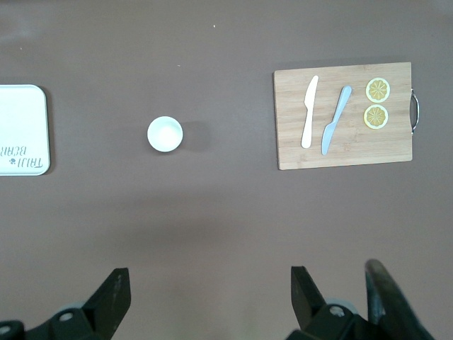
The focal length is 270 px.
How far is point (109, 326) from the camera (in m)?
0.126
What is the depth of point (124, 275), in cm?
15.7
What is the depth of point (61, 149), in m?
0.679
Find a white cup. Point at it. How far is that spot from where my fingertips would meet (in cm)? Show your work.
Where the fingertips would meet: pixel (210, 270), depth: about 16.4 cm
White cup: pixel (164, 130), depth: about 60.3 cm
Ahead = object depth - fingertip depth = 60.3 - 16.4 = 43.9 cm
Right of the fingertips: about -12.9 cm
Down from the fingertips: about -14.9 cm
Distance = sqrt(ahead^2 + right^2 + down^2) = sqrt(43.9^2 + (-12.9)^2 + (-14.9)^2) = 48.1 cm
